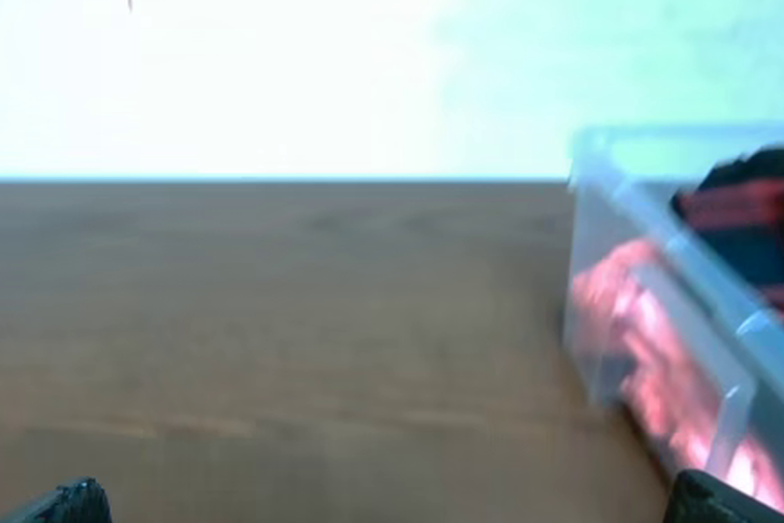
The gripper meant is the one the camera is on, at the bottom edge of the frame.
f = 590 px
1. Measured only along the gripper's pointing direction, how far away from the fingertips is the container located at (x=750, y=410)? No need to be exact.
about 4 inches
2. Sideways move to line up with the container located at (x=750, y=410), please. No need to be exact.
right: 5 inches
